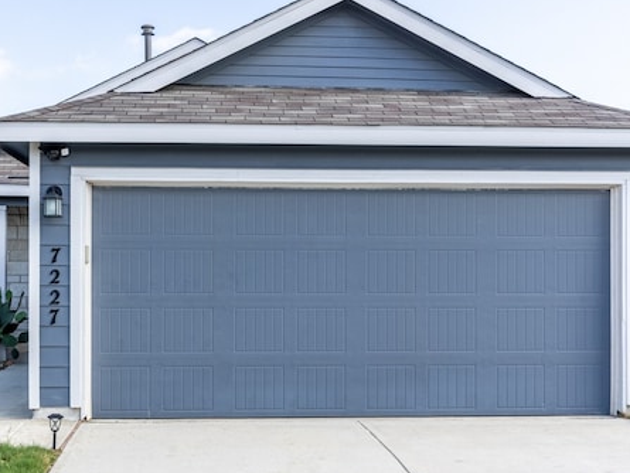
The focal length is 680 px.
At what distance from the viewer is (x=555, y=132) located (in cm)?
617

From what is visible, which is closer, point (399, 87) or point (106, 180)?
point (106, 180)

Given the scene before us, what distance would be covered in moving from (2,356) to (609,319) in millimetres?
7782

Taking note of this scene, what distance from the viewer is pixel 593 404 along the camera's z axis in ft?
21.3

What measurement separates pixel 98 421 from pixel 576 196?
4.88 metres

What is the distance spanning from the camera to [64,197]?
5.97 meters

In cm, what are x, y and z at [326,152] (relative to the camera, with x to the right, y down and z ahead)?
(10, -77, 624)

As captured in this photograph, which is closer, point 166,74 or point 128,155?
point 128,155

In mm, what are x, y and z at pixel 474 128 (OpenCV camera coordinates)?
(1424, -967, 6111)

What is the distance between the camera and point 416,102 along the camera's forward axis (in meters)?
6.99

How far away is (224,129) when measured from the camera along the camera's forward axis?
5.91 meters

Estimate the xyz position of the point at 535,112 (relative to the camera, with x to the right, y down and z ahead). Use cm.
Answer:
(216, -121, 673)

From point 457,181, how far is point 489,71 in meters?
1.94

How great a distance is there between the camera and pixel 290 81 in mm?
7642

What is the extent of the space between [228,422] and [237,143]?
8.14 feet

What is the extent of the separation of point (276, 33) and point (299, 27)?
30cm

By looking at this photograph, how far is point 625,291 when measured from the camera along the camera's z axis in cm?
636

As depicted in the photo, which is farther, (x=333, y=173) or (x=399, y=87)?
(x=399, y=87)

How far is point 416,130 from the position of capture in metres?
6.05

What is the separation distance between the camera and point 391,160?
630 cm

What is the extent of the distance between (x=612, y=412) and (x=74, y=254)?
5.16 m
